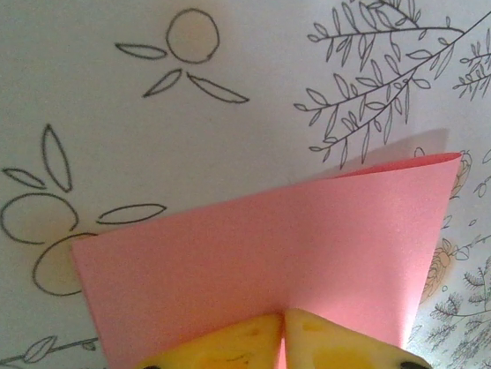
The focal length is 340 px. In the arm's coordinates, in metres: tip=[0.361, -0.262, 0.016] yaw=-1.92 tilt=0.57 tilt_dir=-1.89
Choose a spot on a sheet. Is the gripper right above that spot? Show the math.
Sheet: pixel (271, 244)
Going straight down, the gripper lands at: (280, 326)
Offset right in the picture: about -0.003 m
Offset up in the picture: about 0.029 m
Picture right, in the arm's axes = (cos(yaw), sin(yaw)) = (cos(-1.92), sin(-1.92)) = (-0.342, -0.940)
Picture up, in the arm's axes = (-sin(yaw), cos(yaw)) = (0.940, -0.342)
Move = offset right * picture right + offset up * picture up = -0.003 * (-0.342, -0.940) + 0.029 * (0.940, -0.342) = (0.028, -0.007) m
Goal = tip + move = (0.361, -0.262) + (0.028, -0.007) = (0.389, -0.269) m
Distance to move = sqrt(0.028^2 + (-0.007)^2) = 0.029 m
Lined up (within 0.02 m)? 0.029 >= 0.02, so no
